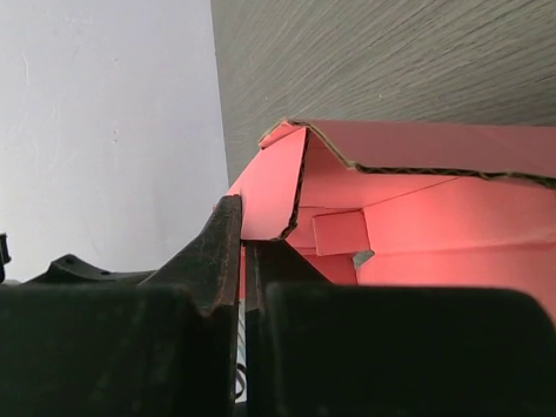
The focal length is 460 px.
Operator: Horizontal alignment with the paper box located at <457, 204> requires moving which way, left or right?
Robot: right
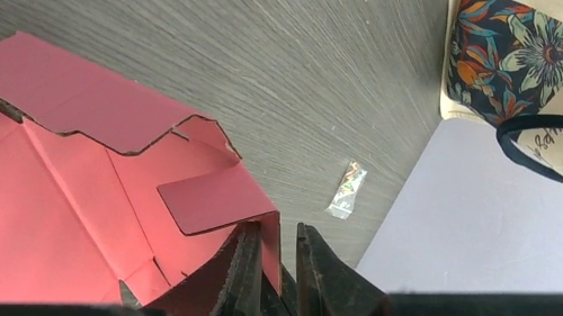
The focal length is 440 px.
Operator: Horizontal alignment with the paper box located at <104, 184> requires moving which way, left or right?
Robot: left
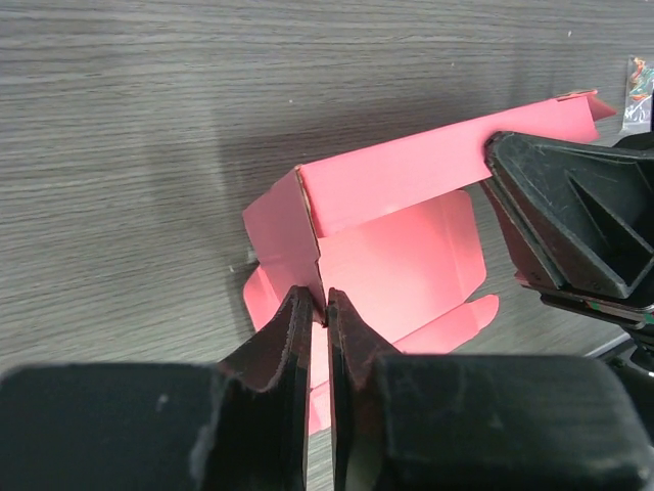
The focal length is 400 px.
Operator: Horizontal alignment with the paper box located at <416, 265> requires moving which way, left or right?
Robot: right
